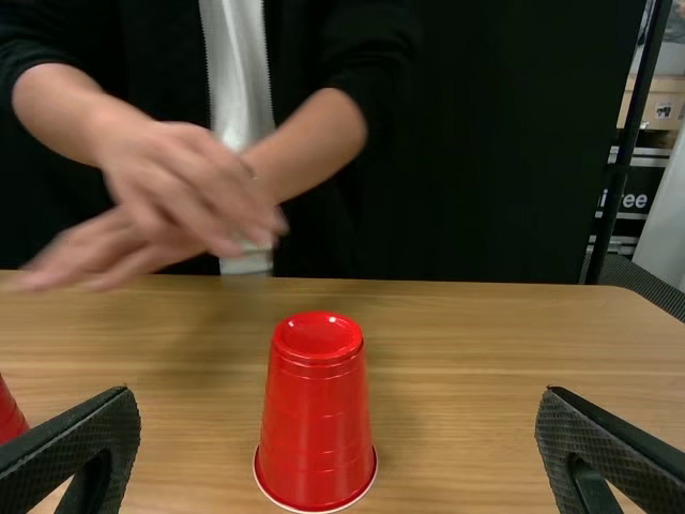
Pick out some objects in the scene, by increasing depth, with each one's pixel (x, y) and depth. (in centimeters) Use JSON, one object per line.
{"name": "red plastic cup", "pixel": [316, 453], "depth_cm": 26.1}
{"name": "black curtain", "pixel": [495, 174], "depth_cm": 89.0}
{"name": "black metal pole", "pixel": [603, 235], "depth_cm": 110.4}

